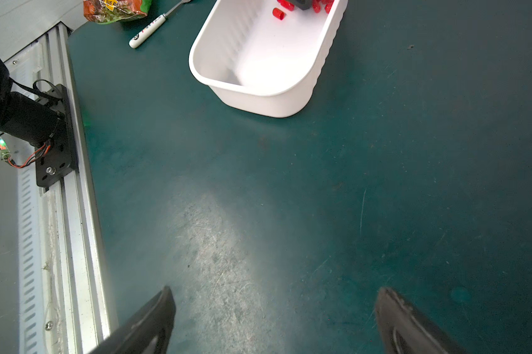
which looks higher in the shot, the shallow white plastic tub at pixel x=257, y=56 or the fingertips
the shallow white plastic tub at pixel x=257, y=56
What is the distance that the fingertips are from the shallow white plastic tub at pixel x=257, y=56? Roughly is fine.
roughly 0.34 meters
